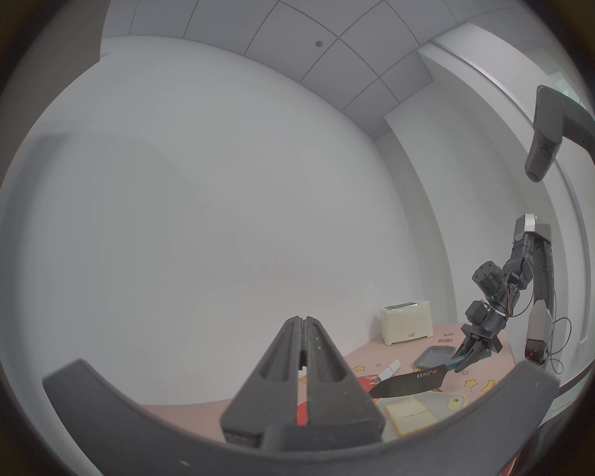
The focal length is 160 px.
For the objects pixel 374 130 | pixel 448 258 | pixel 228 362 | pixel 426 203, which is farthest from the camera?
pixel 374 130

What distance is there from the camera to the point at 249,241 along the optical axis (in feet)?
1.665

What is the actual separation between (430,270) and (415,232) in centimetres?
41.8

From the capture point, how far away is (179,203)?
406mm

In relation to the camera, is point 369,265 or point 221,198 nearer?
point 221,198

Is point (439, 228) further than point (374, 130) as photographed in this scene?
No

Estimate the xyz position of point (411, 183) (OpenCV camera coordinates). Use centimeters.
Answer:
(124.1, -60.4, 155.2)

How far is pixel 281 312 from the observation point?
0.490 metres

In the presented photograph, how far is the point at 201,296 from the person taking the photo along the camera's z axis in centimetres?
37.3

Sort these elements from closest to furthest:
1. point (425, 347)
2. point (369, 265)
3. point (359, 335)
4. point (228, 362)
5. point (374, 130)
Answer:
point (228, 362) → point (425, 347) → point (359, 335) → point (369, 265) → point (374, 130)

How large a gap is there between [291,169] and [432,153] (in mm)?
1597

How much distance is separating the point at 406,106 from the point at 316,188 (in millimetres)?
2040

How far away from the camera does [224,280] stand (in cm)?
42.3

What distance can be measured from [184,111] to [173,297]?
725 millimetres

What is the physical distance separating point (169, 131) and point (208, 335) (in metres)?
0.689

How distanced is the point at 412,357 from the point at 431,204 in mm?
1421

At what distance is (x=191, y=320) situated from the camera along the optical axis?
13.29 inches

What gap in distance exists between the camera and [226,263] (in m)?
0.442

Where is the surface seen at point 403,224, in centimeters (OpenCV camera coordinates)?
(102.2, -13.5, 144.9)

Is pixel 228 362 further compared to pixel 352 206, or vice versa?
pixel 352 206

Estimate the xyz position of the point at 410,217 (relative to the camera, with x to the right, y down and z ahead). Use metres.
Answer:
(1.180, -0.222, 1.530)

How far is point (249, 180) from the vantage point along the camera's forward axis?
57.9 cm

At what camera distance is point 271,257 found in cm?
53.5
